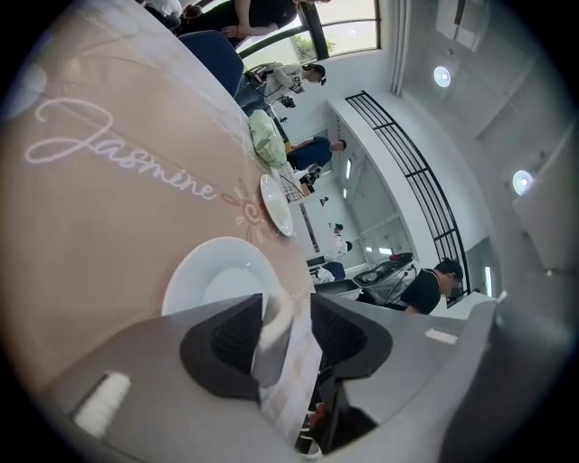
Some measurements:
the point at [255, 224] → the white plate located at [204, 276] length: 4.8 inches
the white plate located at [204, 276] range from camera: 3.4 inches
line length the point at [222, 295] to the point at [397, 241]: 156.0 inches
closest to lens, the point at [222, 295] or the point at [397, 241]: the point at [222, 295]
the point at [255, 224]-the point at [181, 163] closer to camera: the point at [181, 163]
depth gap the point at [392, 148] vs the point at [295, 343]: 93.4 inches
